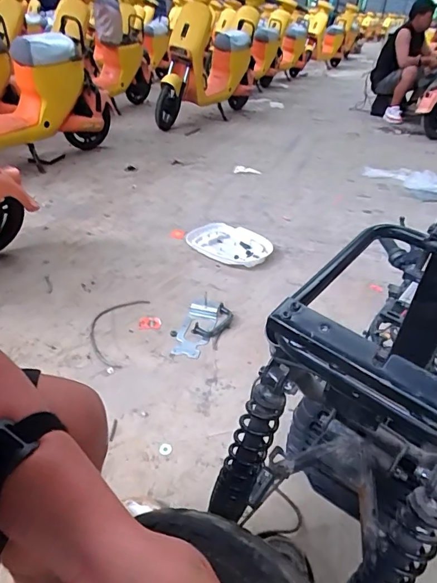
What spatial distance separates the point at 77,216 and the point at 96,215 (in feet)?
0.265

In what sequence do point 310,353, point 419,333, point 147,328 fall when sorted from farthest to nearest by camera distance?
1. point 147,328
2. point 419,333
3. point 310,353

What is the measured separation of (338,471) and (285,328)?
0.374 m

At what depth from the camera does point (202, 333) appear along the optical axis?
1.314m

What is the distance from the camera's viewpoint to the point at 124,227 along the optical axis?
1.877 metres

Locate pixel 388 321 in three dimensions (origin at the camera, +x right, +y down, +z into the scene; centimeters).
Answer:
(36.7, 6.4, 90.6)

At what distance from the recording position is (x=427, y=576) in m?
0.747

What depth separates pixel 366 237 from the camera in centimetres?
53.2

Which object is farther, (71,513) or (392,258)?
(392,258)

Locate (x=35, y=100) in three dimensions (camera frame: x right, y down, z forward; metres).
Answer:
(-0.971, -1.015, 2.232)

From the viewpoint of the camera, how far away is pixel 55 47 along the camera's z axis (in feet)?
7.015

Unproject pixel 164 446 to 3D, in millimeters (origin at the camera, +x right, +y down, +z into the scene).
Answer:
(-125, 361, 978)

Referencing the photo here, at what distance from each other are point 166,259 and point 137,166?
99.8 cm

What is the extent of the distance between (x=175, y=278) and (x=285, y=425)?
0.733 meters

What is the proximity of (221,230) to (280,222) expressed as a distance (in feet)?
1.371

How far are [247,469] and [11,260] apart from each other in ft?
4.579

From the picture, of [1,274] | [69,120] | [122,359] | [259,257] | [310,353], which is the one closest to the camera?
[310,353]

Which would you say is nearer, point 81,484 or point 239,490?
point 81,484

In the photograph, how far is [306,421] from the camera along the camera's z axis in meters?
0.876

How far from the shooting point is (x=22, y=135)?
225.7 centimetres

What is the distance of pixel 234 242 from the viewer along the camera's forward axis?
1.775m

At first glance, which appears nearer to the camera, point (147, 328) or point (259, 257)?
point (147, 328)

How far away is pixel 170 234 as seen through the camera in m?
1.833
